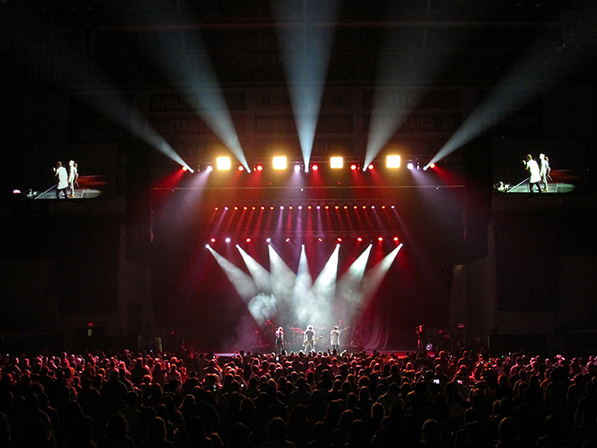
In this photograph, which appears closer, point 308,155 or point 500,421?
point 500,421

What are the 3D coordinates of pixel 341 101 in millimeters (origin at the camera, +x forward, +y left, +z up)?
(22004, -1591, 4534)

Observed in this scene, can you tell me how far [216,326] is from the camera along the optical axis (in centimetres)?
3087

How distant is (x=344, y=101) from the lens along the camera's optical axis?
22.0 metres

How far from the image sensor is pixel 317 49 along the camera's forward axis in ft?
65.0

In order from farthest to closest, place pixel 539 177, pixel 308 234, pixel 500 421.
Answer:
pixel 308 234 → pixel 539 177 → pixel 500 421

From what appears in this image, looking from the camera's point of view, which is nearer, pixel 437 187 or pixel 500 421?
pixel 500 421

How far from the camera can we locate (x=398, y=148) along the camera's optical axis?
20.9m

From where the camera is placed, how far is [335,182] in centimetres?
2224

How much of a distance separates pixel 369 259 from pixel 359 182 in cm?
983

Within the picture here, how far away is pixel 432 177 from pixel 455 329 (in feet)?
32.3

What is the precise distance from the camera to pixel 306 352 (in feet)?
90.7

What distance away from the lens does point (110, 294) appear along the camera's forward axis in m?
23.8

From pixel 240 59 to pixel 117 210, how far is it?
8.03 m

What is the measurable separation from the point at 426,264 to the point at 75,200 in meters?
17.2

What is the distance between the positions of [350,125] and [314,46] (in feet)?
11.3

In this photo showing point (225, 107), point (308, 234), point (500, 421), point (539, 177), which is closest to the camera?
point (500, 421)

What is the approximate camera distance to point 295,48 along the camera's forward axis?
19.4 meters

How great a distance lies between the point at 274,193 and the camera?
2298 centimetres

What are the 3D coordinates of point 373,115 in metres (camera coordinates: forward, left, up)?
(21.67, -2.72, 3.94)

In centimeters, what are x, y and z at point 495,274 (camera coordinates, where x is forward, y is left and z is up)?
(2301, -766, -195)

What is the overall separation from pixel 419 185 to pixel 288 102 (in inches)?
225
